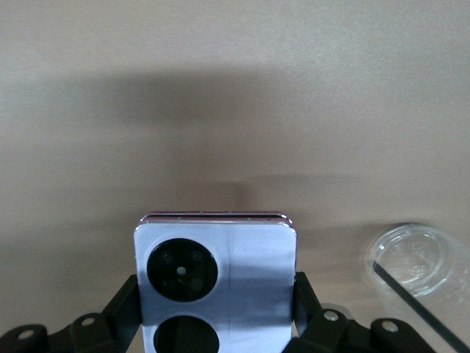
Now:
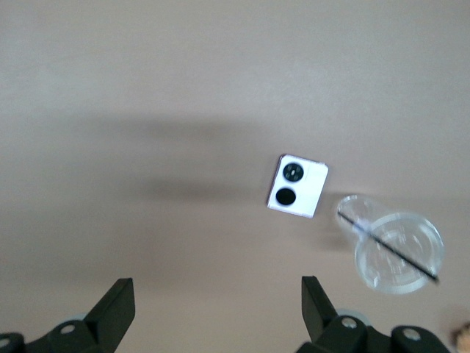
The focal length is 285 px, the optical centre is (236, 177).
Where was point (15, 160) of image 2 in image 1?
out of view
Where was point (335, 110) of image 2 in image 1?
[352, 34]
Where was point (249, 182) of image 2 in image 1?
hidden
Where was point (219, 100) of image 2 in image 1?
[58, 44]
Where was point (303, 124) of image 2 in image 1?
[275, 81]
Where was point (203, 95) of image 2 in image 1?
[13, 37]
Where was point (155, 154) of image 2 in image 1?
out of view
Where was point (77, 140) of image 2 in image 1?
out of view
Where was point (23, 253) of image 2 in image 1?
out of view
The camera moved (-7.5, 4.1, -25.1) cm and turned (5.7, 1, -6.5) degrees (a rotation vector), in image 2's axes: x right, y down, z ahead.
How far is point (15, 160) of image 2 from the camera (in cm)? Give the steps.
Same point in image 1: out of view, so can't triangulate
Estimated depth: about 45.8 cm
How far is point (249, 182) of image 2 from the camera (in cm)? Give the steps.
Same point in image 1: hidden, so can't triangulate
Estimated depth: about 45.0 cm
